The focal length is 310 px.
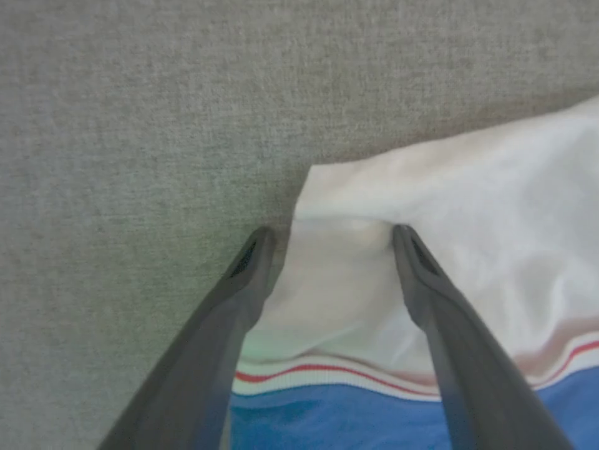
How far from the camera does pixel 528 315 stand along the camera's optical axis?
107 mm

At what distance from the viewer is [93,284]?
0.330ft

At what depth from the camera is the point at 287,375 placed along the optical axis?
0.115 meters

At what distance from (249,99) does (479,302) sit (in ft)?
0.347

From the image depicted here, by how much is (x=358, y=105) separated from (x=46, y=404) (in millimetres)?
158

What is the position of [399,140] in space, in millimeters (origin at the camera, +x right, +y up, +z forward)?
(32, 27, 93)

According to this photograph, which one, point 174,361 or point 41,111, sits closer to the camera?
point 174,361

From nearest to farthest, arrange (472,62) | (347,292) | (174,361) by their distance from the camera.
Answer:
(174,361), (472,62), (347,292)

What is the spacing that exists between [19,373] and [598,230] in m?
0.219

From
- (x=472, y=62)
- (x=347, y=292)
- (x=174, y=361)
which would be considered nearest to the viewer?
(x=174, y=361)

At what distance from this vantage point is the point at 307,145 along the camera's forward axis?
0.093 metres

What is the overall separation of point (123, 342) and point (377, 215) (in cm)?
9.5

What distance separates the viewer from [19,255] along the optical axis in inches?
3.97

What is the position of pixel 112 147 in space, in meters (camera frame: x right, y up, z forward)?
(-0.053, 0.022, 0.088)

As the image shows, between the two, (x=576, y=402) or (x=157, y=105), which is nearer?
(x=157, y=105)

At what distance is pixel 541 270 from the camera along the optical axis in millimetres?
105

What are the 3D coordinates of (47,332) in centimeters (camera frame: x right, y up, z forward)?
(-8.7, -3.7, 10.9)

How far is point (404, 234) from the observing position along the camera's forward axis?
99 mm

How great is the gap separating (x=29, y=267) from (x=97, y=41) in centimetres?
7.4

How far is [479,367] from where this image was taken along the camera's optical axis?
5.9 centimetres

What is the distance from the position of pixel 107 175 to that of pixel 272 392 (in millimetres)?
93

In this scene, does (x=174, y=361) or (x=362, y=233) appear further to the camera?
(x=362, y=233)

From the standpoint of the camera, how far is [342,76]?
8.7 cm
